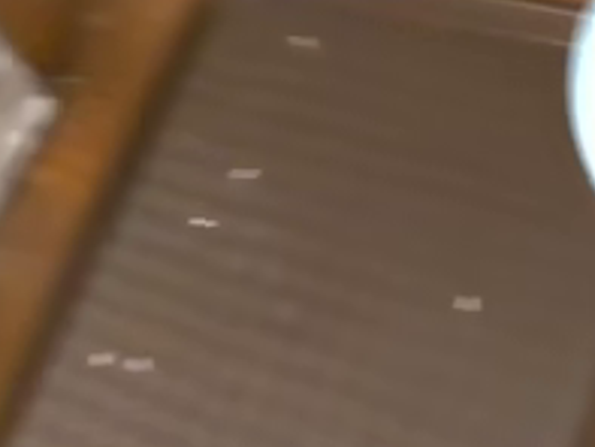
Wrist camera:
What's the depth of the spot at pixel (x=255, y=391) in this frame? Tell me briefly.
From the viewpoint of this photo, the spot at pixel (x=255, y=391) is 48.5 cm away.
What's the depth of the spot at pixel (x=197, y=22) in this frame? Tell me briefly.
From the viewpoint of this photo, the spot at pixel (x=197, y=22) is 58.0 cm away.
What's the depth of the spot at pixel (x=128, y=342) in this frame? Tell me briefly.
From the viewpoint of this photo, the spot at pixel (x=128, y=342) is 52.2 cm away.
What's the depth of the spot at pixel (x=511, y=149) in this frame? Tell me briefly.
From the viewpoint of this photo, the spot at pixel (x=511, y=149) is 47.9 cm away.
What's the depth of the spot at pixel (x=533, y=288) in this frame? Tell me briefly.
From the viewpoint of this photo, the spot at pixel (x=533, y=288) is 45.0 cm away.
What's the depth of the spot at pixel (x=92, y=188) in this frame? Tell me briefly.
From the viewpoint of this photo, the spot at pixel (x=92, y=188) is 56.7 cm away.
